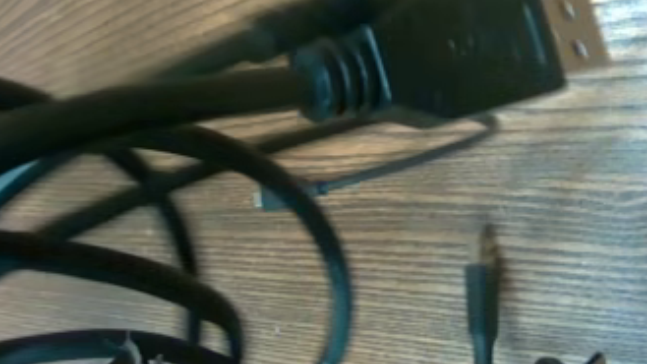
Operator: Relative to the camera, is the spot at pixel [65, 178] farther off than the spot at pixel [620, 71]?
A) No B) Yes
Robot: B
Operator: How much farther than the spot at pixel [402, 183] is the spot at pixel [134, 56] from the camera?
A) 0.085 meters B) 0.047 meters
Robot: A
Operator: Which is nearest the camera out of the spot at pixel [461, 154] and the spot at pixel [341, 351]?
A) the spot at pixel [341, 351] B) the spot at pixel [461, 154]
Robot: B
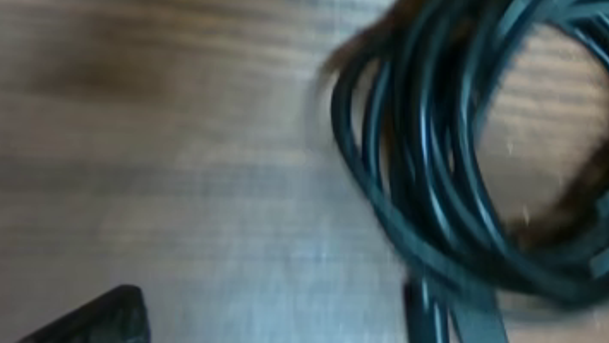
Operator: Relative to the camera, is the spot at pixel [493, 326] farther off than the spot at pixel [0, 9]?
A) Yes B) No
Robot: A
Operator: How much farther than the spot at pixel [441, 23] is the spot at pixel [18, 110] from the camera?
Robot: 0.023 meters
Operator: Which is nearest the camera out of the spot at pixel [220, 156] and the spot at pixel [479, 107]?
A) the spot at pixel [220, 156] B) the spot at pixel [479, 107]
Robot: B
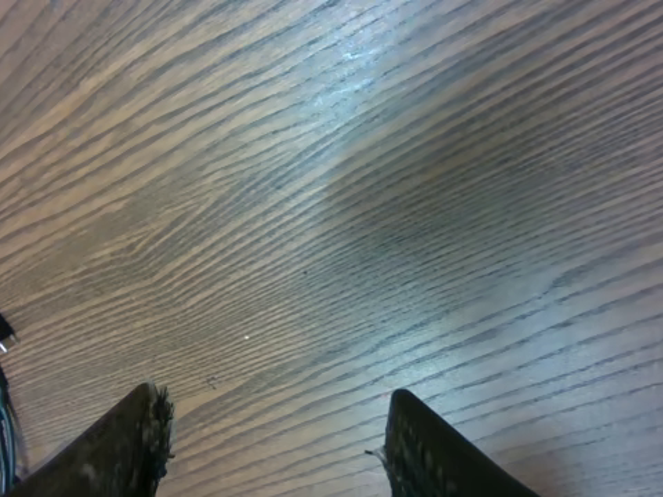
Operator: Relative to the camera, is the spot at pixel [11, 280] farther off than the spot at pixel [536, 22]?
A) No B) Yes
Robot: B
Operator: How much farther than the spot at pixel [131, 51] is the spot at pixel [125, 333] from the camera?
A) 0.057 meters B) 0.030 meters
Robot: A
Operator: Which is nearest the camera out of the spot at pixel [540, 380] and the spot at pixel [415, 102]?
A) the spot at pixel [540, 380] B) the spot at pixel [415, 102]
Robot: B
